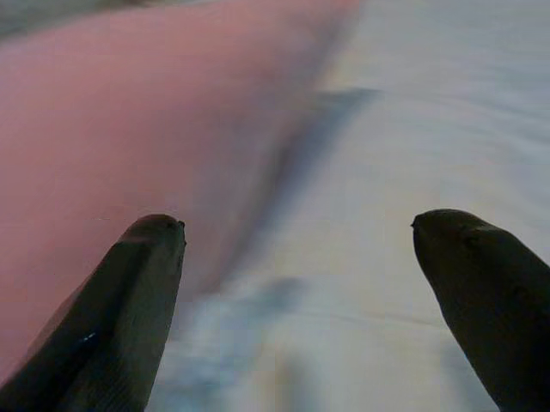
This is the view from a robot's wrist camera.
[request] Give me the direct distance from the point at (412, 182) to the point at (272, 57). (in inches) Tell me briefly.
[reply] Just about 4.7 inches.
[request] Is the point at (219, 118) at a shallower depth than the point at (272, 57)?
[reply] yes
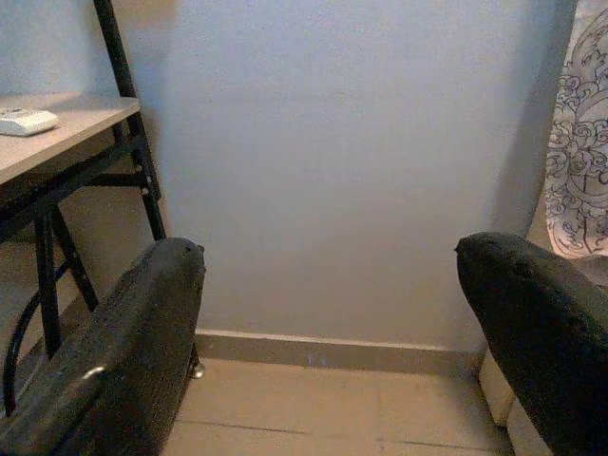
[request] Give me the direct distance from the point at (145, 190) to the point at (255, 173). (in inches) Tell me briefly.
[reply] Just about 7.7 inches.
[request] Is the point at (199, 383) at a shallower depth than the point at (145, 190)?
[reply] no
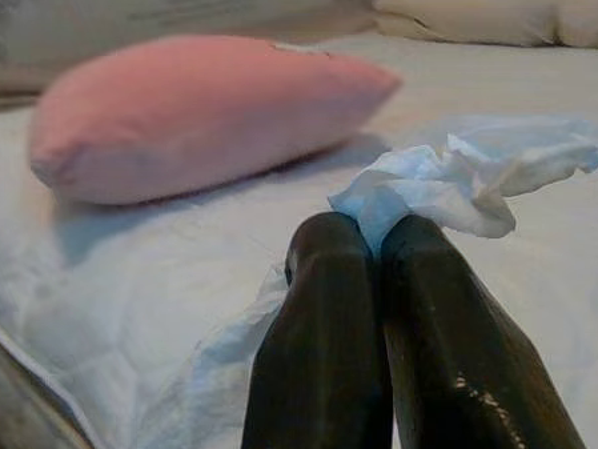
[request] Give me the direct distance from the point at (217, 251) to the point at (55, 399). (in inches) Tell me briefly.
[reply] Just about 6.2 inches.
[request] Is the point at (217, 251) at a shallower depth than the point at (55, 399)?
[reply] no
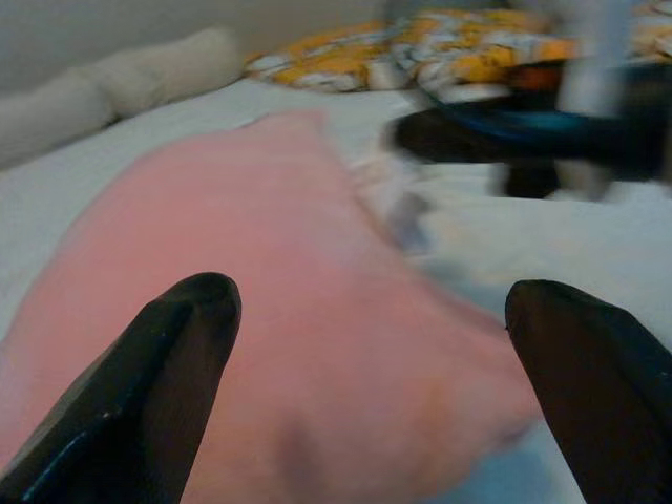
[request] Give me the direct distance from the point at (575, 461) to the point at (286, 269). (in inches) Tell me briefly.
[reply] Just about 5.2 inches.
[request] Is the point at (407, 432) at a shallower depth than the point at (575, 461)?
[reply] no
